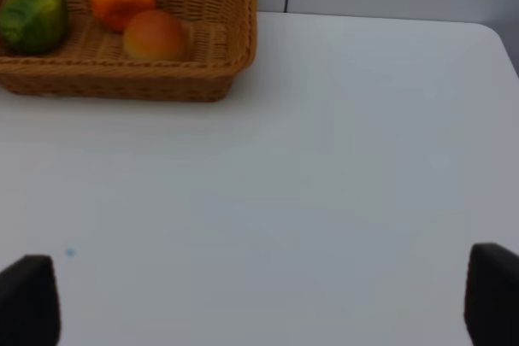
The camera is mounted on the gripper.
Give the distance from the end effector fingertips to the tan basket located at 118,81.
(A) 16.3 in (B) 162.7 in (C) 75.6 in (D) 35.1 in
(A)
